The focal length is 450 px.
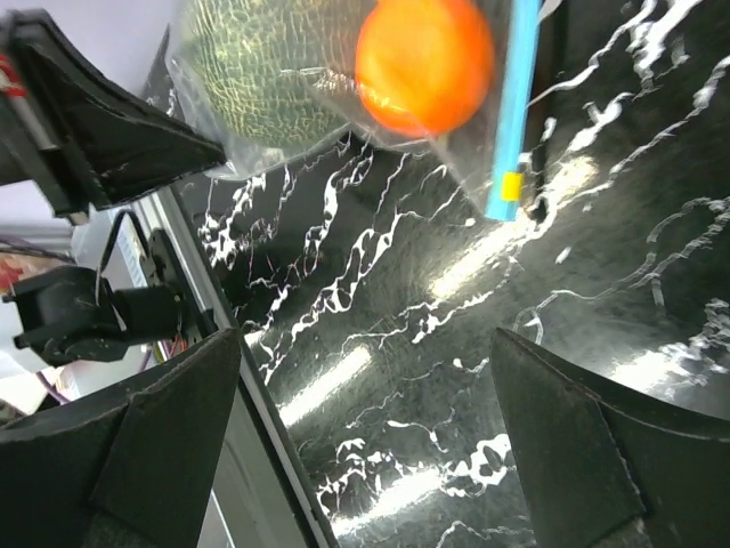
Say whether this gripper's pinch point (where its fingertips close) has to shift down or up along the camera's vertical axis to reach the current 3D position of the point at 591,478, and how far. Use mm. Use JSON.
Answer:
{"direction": "down", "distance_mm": 17}

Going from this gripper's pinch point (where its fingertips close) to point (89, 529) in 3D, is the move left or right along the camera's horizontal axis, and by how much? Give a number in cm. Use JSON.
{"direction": "left", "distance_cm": 4.2}

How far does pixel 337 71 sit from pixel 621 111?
143 millimetres

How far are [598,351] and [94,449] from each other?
0.233 meters

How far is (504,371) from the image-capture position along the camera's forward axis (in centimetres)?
13.2

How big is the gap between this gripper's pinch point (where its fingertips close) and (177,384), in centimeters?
6.5

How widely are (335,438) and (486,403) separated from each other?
0.479ft

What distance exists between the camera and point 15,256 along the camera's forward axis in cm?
66.3

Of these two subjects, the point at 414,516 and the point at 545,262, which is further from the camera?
the point at 414,516

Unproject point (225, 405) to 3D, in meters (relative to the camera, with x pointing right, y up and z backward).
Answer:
(-0.043, -0.037, -0.132)

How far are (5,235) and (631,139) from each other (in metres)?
0.833

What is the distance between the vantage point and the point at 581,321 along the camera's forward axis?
239mm

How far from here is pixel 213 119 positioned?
0.275 metres

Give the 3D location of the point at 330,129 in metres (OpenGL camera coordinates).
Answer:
(-0.022, 0.085, -0.254)

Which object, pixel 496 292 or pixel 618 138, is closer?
pixel 618 138

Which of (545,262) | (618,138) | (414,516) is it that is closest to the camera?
(618,138)

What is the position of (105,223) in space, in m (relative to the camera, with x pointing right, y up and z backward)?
(-0.378, 0.080, -0.634)

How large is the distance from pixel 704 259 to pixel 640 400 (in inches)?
6.21

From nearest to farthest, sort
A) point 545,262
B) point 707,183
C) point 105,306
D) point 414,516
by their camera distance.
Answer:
point 707,183, point 545,262, point 414,516, point 105,306

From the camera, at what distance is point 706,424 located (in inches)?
2.74

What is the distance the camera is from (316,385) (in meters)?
0.379

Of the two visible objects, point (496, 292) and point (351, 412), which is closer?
point (496, 292)

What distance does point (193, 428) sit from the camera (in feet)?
0.355

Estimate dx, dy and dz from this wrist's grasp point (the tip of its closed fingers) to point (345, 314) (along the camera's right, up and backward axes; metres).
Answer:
(-0.017, -0.009, -0.202)

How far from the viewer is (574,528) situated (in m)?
0.088

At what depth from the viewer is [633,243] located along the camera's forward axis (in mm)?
220

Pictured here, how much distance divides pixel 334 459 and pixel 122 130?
287mm
